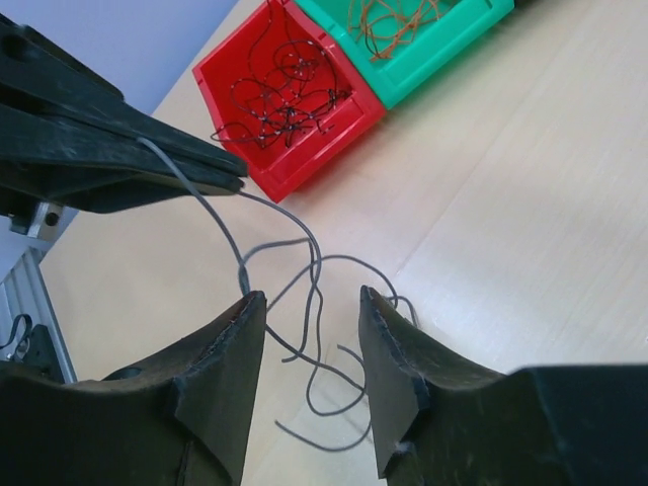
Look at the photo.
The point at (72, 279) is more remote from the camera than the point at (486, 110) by 22.7 cm.
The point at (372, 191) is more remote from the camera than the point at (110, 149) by 18.6 cm.
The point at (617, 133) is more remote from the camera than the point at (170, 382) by 17.9 cm.
